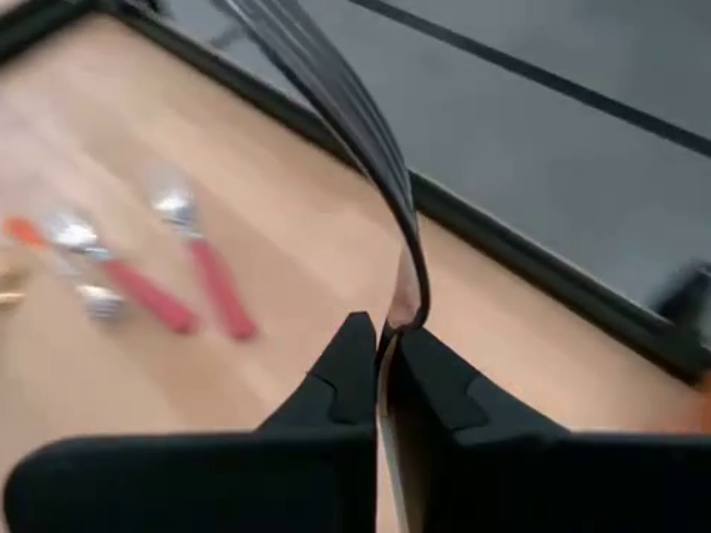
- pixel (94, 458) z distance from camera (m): 0.034
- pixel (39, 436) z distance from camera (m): 0.325
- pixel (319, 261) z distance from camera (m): 0.388
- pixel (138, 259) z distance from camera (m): 0.396
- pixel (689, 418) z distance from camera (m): 0.316
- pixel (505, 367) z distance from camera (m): 0.338
